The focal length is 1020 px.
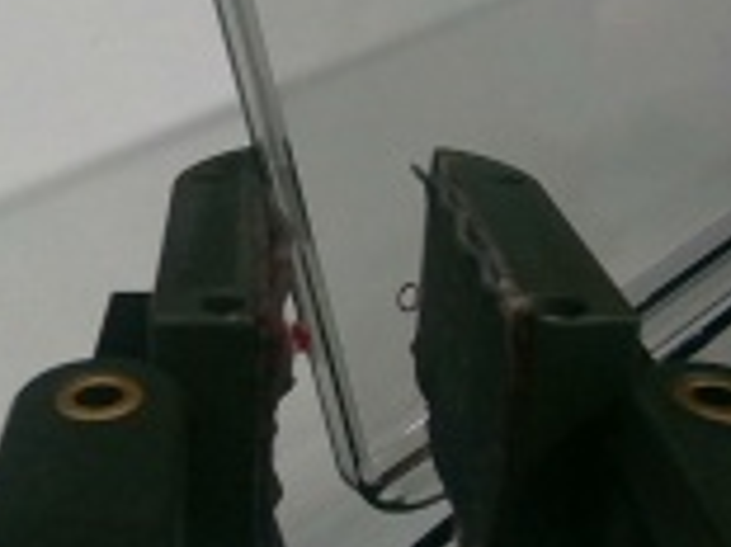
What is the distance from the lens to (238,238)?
0.083 m

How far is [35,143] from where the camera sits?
22.3 cm

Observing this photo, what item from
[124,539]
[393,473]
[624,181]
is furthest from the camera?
[624,181]

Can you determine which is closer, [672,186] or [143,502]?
[143,502]

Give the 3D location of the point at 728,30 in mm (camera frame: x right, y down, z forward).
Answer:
(49, -33, 142)

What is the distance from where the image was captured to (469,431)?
83mm

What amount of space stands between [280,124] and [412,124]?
16mm

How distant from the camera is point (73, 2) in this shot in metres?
0.271

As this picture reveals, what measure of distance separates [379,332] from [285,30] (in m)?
0.031

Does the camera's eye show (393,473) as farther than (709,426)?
Yes

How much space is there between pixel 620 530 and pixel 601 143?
60 mm

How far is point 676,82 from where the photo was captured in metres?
0.134

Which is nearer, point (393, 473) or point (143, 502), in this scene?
point (143, 502)

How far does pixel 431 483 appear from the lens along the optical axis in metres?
0.100

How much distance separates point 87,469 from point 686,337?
77mm

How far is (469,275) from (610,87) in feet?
0.172

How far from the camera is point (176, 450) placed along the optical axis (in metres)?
0.064

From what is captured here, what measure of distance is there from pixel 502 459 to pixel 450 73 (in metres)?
0.042

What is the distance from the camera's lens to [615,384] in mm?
74

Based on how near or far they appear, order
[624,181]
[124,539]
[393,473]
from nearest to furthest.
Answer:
[124,539]
[393,473]
[624,181]

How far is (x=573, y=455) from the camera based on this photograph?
0.250 feet

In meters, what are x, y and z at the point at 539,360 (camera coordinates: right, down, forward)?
(0.012, 0.006, 0.073)

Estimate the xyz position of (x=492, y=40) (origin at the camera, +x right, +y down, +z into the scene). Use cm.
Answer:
(1.3, -2.4, 10.6)
